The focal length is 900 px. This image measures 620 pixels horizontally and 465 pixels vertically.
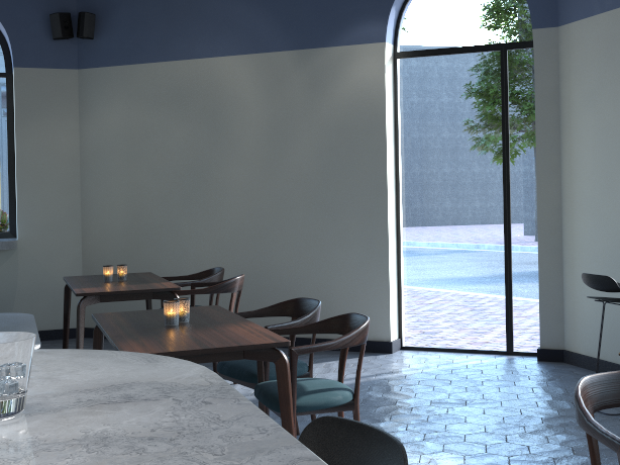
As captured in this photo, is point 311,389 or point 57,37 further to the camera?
point 57,37

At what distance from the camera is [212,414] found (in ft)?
3.94

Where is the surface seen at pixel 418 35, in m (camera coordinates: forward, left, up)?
(7.71, -0.95, 1.71)

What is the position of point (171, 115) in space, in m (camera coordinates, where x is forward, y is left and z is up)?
(8.65, 1.32, 1.12)

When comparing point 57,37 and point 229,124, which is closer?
point 229,124

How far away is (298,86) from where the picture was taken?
26.3 ft

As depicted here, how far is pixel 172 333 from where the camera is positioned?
4252 millimetres

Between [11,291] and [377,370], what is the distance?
13.1 ft

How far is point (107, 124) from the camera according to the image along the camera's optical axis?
8988mm

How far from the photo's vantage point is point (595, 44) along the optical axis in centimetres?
651

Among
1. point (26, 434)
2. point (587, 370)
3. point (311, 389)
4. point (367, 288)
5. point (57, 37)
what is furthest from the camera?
point (57, 37)

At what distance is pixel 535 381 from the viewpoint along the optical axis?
640cm

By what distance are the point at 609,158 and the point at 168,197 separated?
423 cm

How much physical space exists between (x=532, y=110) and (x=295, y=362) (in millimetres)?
4128

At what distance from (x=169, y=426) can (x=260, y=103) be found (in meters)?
7.20

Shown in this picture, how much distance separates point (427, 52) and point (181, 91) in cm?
243

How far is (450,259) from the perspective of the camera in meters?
7.68

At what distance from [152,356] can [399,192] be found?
6.30 m

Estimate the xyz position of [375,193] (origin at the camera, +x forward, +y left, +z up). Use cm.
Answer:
(774, -57, 34)

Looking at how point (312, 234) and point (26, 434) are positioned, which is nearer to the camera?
point (26, 434)

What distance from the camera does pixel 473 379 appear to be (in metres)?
6.55

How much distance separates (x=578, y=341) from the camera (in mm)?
6885

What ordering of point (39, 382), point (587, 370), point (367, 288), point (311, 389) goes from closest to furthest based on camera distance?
point (39, 382), point (311, 389), point (587, 370), point (367, 288)
